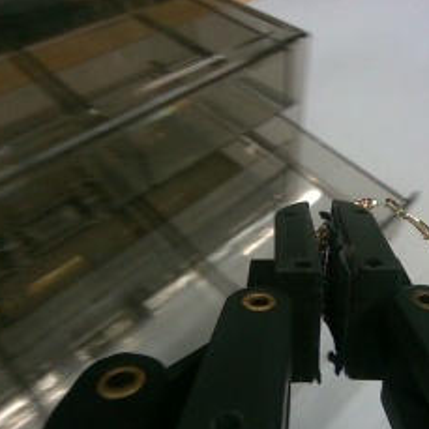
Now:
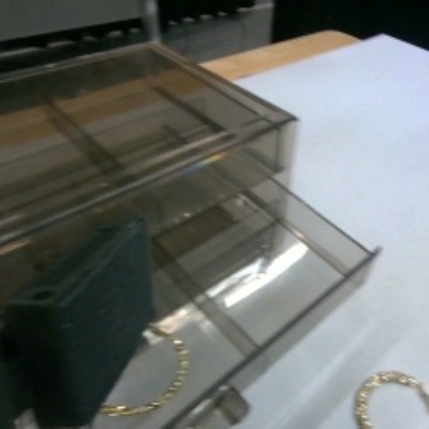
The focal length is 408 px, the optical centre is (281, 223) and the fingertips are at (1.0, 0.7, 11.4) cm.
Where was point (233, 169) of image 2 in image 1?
[231, 106]
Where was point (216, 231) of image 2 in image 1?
[218, 182]
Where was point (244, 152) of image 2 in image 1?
[244, 83]
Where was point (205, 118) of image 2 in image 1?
[197, 47]
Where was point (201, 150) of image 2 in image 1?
[186, 81]
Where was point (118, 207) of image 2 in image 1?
[92, 156]
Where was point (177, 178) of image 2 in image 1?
[161, 120]
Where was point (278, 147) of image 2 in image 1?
[286, 74]
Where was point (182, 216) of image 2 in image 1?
[175, 167]
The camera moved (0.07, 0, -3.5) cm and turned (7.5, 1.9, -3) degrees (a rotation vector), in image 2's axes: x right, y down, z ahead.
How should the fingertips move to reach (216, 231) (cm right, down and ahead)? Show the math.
In image 1: (218, 182)
Lens distortion: small
With the camera's turn undone = (218, 182) rotated by (-7.5, -1.9, 3) degrees = (205, 232)
Parallax in x = 205 - 216 = -11 px
Pixels from centre = 205 - 281 = -76 px
Depth = (focal length * move right - pixels from centre * move ahead) / parallax = (408 * 0.07 - (-76) * (-3.5)) / (-11) = (28.56 - 266) / (-11) = -237.44 / (-11) = 21.6 cm
Right of the camera = (x - centre x) * depth / focal length = (216 - 281) * 21.6 / 408 = -3.4 cm
Down from the camera = (y - centre y) * depth / focal length = (231 - 223) * 21.6 / 408 = 0.4 cm
From the fingertips = (right, down, depth) - fingertips = (-3.4, 0.4, 21.6) - (1.0, 0.7, 11.4) = (-4.4, -0.3, 10.2) cm
Is that point where the fingertips would close? no
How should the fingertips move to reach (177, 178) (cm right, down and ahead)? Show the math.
In image 1: (161, 120)
Lens distortion: small
With the camera's turn undone = (161, 120) rotated by (-7.5, -1.9, 3) degrees = (153, 168)
Parallax in x = 153 - 177 = -24 px
Pixels from centre = 153 - 281 = -128 px
Depth = (focal length * move right - pixels from centre * move ahead) / parallax = (408 * 0.07 - (-128) * (-3.5)) / (-24) = (28.56 - 448) / (-24) = -419.44 / (-24) = 17.5 cm
Right of the camera = (x - centre x) * depth / focal length = (177 - 281) * 17.5 / 408 = -4.5 cm
Down from the camera = (y - centre y) * depth / focal length = (178 - 223) * 17.5 / 408 = -1.9 cm
From the fingertips = (right, down, depth) - fingertips = (-4.5, -1.9, 17.5) - (1.0, 0.7, 11.4) = (-5.5, -2.6, 6.1) cm
Is that point where the fingertips would close? no
